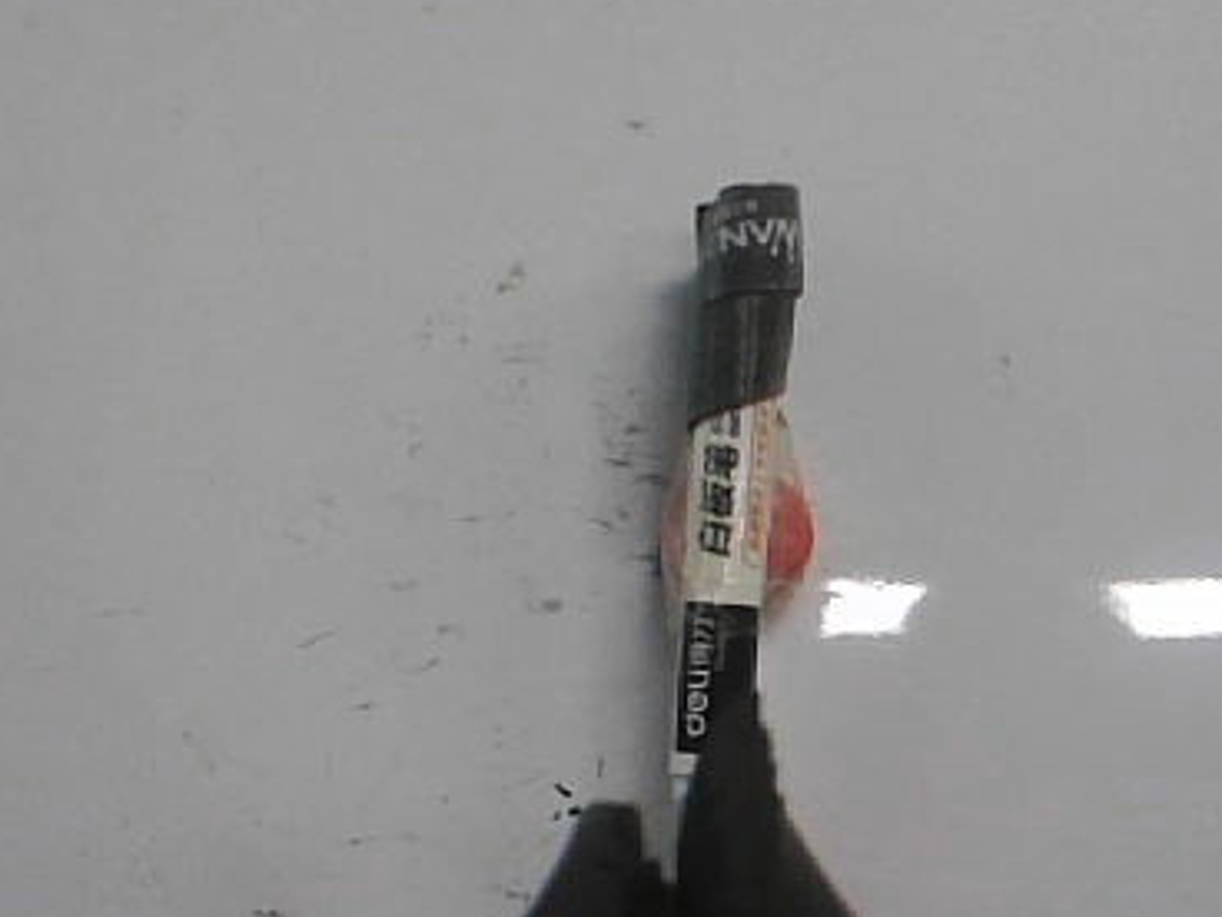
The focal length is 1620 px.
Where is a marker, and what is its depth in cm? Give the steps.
Location: (748, 244)
Endpoints: (686, 487), (775, 492)
Span in the image = √((775 - 686)² + (492 - 487)²) = 89 px
Physical span ≈ 1.5 cm
Depth = focal length × physical span / span in the image = 1620 × 1.5 / 89 = 27.3 cm
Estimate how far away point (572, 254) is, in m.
0.334
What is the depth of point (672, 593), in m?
0.299
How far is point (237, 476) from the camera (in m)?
0.330
